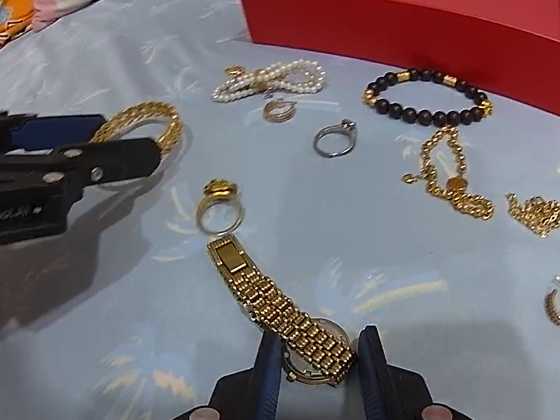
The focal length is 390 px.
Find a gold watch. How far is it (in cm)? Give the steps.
Location: (256, 293)
Opposite edges: (261, 326), (288, 298)
Size in the image = sqrt((288 - 261)^2 + (326 - 298)^2) = 39 px
Actual size ≈ 1.3 cm
Depth = focal length * actual size / size in the image = 390 * 1.3 / 39 = 13.0 cm
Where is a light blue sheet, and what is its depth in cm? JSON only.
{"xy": [122, 305], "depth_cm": 14.2}
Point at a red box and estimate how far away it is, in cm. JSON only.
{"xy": [500, 15], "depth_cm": 27.1}
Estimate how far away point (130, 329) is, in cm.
13.6
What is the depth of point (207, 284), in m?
0.15
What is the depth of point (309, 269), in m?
0.15
